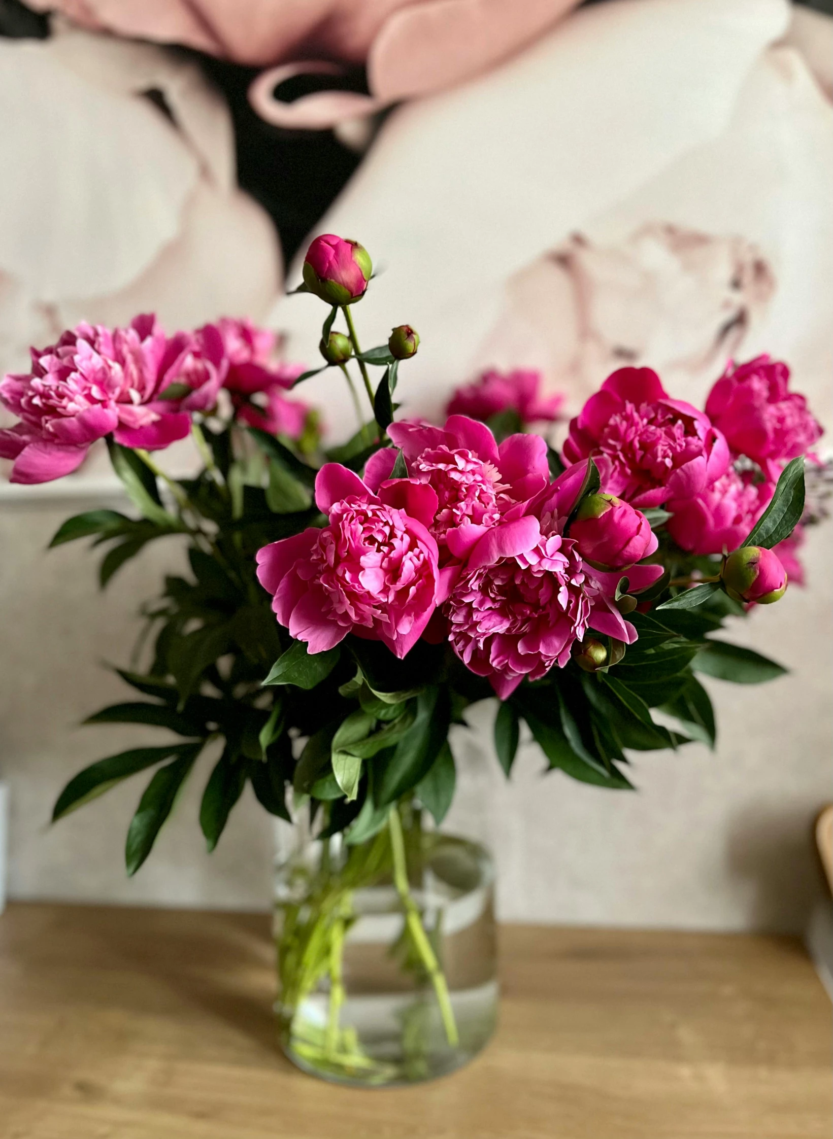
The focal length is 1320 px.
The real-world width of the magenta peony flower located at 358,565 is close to 9 centimeters.
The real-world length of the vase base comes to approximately 14 centimeters.
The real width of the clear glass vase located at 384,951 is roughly 14 centimeters.
